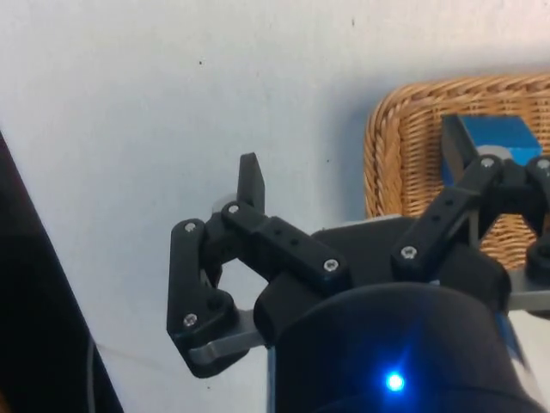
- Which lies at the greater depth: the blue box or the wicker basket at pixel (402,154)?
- the wicker basket
